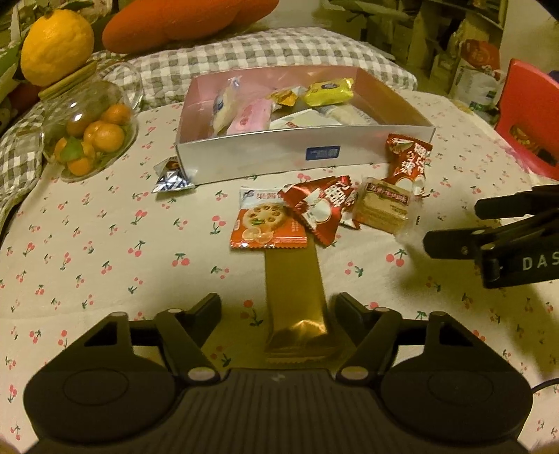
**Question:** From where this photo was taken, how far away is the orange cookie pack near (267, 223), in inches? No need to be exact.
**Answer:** 7 in

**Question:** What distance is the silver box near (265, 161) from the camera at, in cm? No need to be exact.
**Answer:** 22 cm

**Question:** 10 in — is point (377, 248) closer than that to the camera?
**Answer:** yes

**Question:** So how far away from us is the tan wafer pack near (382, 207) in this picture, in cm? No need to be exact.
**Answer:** 18 cm

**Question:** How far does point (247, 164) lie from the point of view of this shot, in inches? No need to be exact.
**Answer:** 9 in

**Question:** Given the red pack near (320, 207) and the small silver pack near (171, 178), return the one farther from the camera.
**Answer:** the small silver pack

